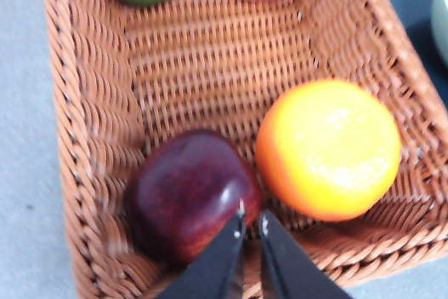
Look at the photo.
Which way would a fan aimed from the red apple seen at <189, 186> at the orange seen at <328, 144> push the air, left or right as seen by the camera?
right

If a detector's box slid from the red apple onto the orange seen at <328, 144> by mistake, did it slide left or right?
right

